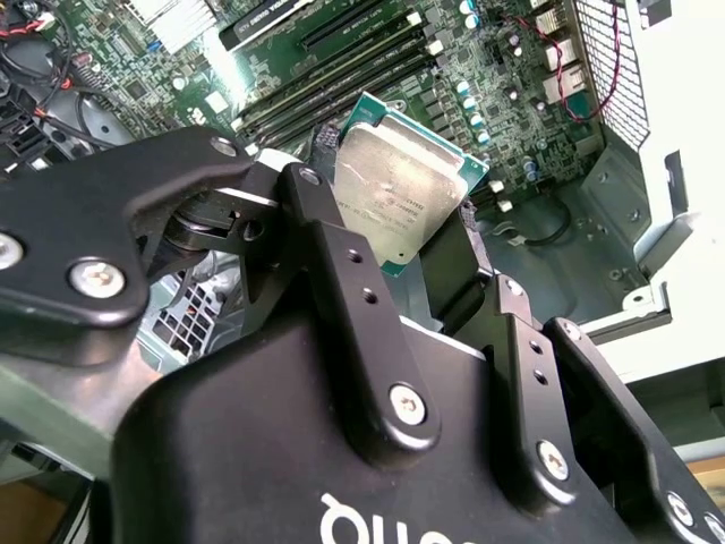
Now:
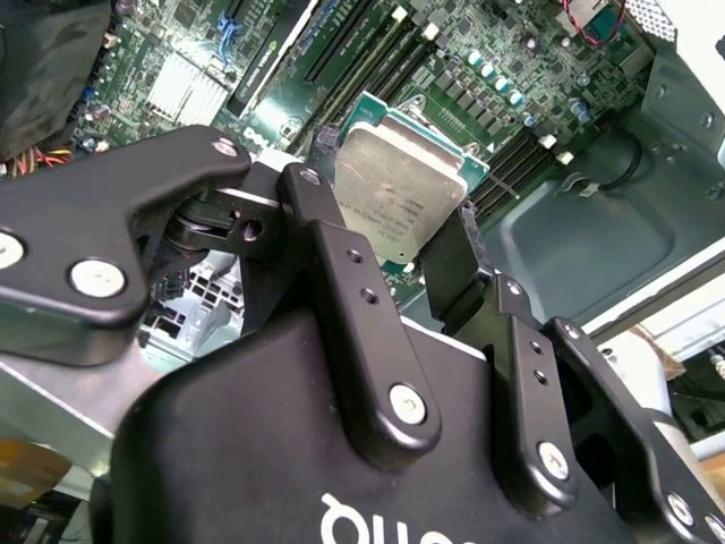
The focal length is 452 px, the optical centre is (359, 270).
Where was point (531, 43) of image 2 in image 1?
[513, 95]
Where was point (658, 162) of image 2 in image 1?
[579, 236]
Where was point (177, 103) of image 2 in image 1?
[155, 9]
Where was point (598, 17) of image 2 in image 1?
[573, 96]
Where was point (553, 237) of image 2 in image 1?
hidden
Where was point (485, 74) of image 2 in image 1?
[465, 105]
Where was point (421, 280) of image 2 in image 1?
hidden
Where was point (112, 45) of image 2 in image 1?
out of view
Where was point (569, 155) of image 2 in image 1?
[509, 205]
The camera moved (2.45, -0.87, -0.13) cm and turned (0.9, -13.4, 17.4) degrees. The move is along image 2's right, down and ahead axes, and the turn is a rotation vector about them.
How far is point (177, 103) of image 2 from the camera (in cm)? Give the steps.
Same point in image 1: (155, 9)
Lens distortion: small
With the camera's turn undone = (155, 9) rotated by (-0.9, 13.4, -17.4) degrees = (212, 91)
Disparity in x = 212 - 177 = 35 px
Pixels from centre = 212 - 359 = -147 px
Depth = (focal length * move right - pixels from centre * move ahead) / disparity = (452 * 2.45 - (-147) * (-0.13)) / 35 = (1107.4 - 19.11) / 35 = 1088.29 / 35 = 31.1 cm
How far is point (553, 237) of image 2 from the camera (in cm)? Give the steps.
Same point in image 1: hidden, so can't triangulate
Depth ≈ 31.7 cm
